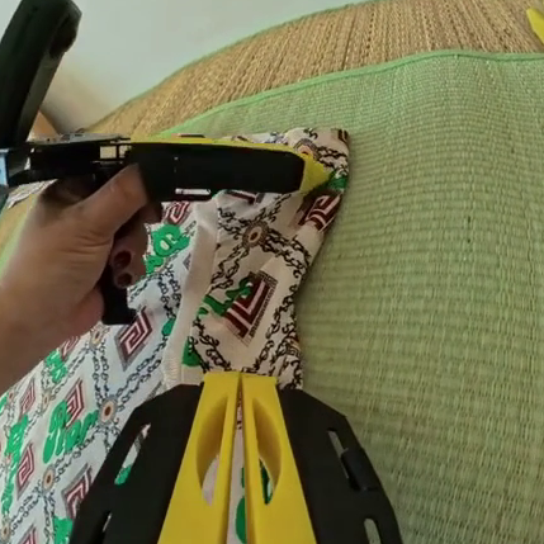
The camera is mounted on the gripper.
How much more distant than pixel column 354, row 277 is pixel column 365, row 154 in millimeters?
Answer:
66 mm
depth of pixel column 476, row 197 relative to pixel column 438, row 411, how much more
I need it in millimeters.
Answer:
60 mm
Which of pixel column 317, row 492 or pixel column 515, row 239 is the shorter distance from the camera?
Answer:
Pixel column 317, row 492
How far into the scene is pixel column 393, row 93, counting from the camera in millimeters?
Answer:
304 mm
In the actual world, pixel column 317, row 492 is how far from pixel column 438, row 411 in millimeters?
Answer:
94 mm
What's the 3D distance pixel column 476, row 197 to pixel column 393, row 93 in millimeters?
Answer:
157 mm
